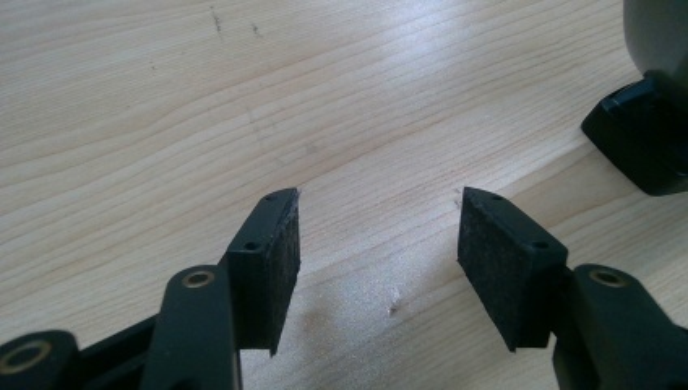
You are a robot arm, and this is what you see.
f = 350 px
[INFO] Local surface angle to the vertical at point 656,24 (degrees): 29 degrees
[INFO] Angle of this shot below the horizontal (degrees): 60 degrees
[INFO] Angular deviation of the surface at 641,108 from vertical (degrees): 81 degrees
